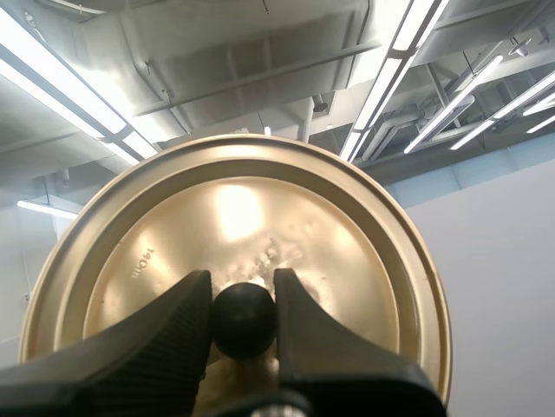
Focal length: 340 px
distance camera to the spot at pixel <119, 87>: 195.0 cm.
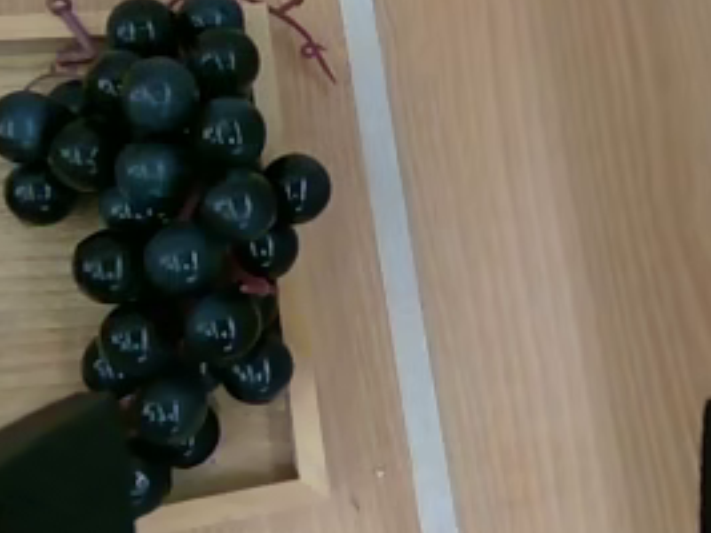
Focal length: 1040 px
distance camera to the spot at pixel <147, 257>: 29.8 cm.
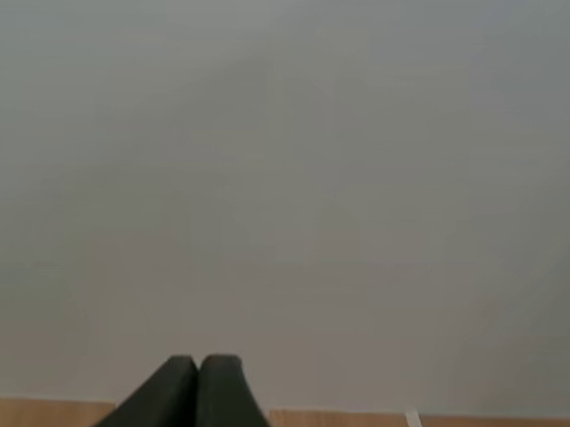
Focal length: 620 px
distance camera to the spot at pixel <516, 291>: 53.3 cm.
